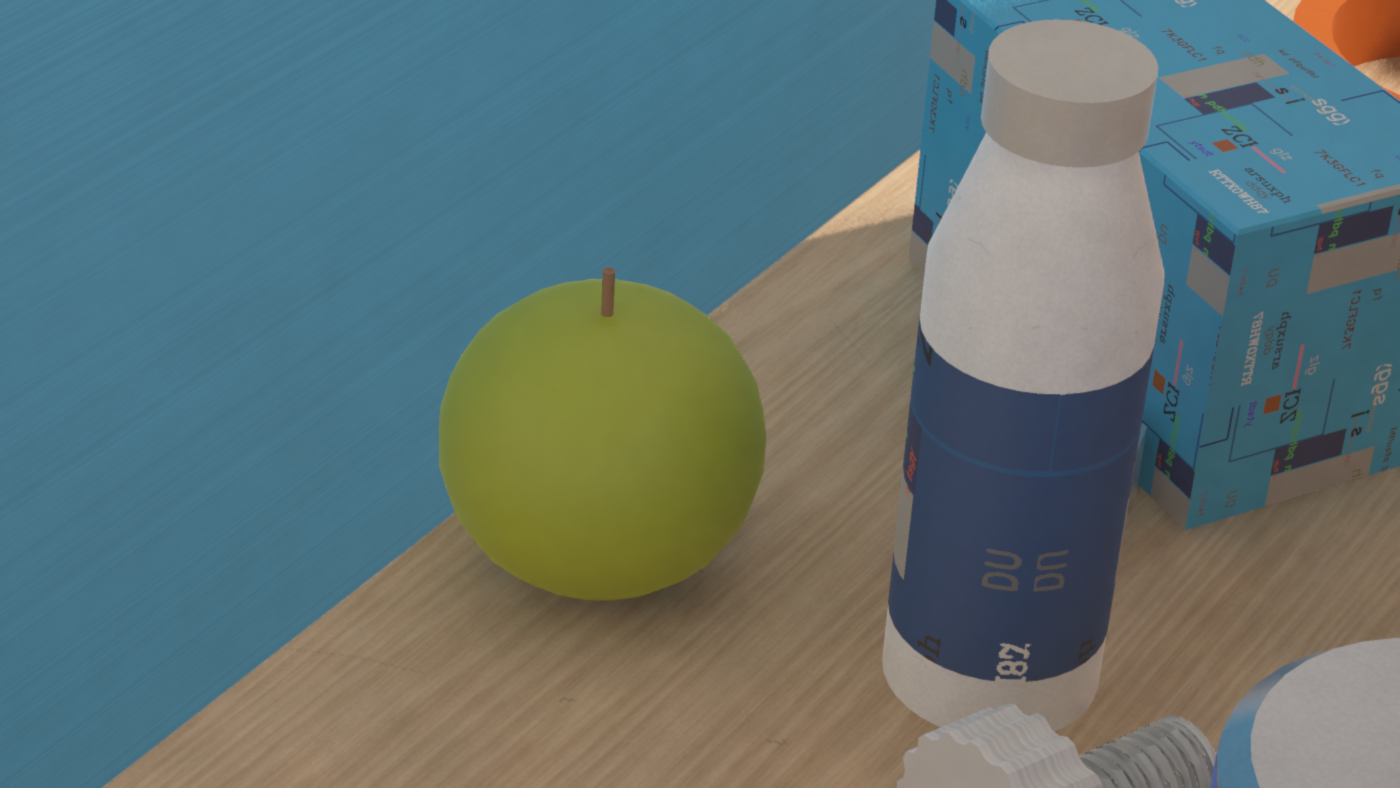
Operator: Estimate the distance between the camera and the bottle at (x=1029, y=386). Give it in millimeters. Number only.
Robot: 557
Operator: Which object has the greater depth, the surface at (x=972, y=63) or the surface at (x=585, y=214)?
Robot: surface at (x=585, y=214)
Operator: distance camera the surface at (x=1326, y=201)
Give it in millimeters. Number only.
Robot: 631
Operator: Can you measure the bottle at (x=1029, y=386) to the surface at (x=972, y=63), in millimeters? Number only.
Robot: 159
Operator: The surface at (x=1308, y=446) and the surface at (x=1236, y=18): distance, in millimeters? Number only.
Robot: 101
